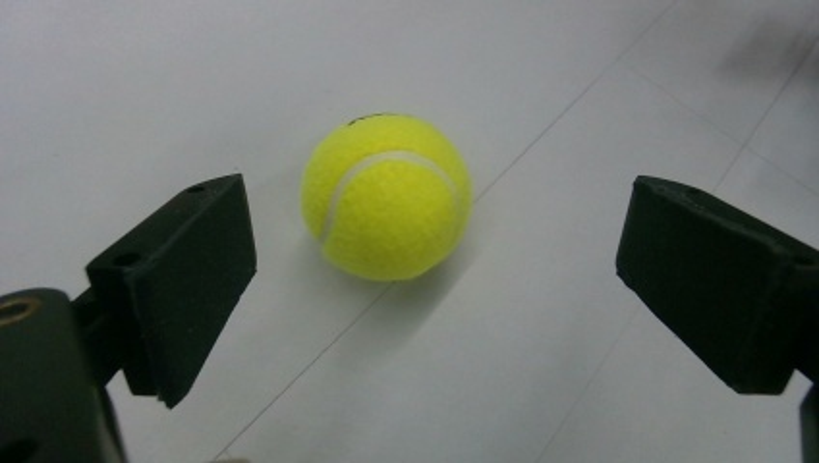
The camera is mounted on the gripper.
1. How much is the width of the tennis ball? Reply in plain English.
Side to side, the width of the tennis ball is about 6.2 centimeters.
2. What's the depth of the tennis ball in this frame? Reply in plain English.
The camera sees the tennis ball at a depth of 13.7 centimeters.
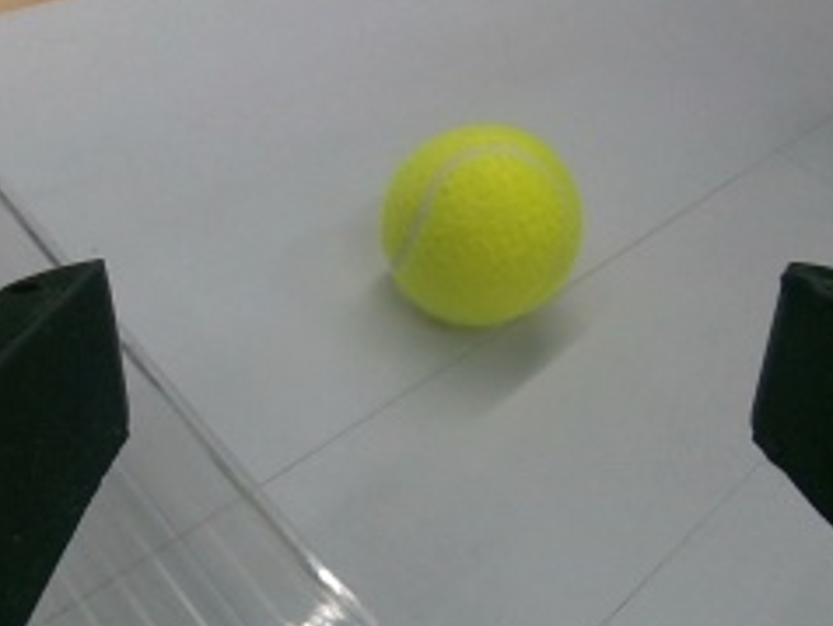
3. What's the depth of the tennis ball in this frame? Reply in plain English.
The camera sees the tennis ball at a depth of 22.5 centimeters.
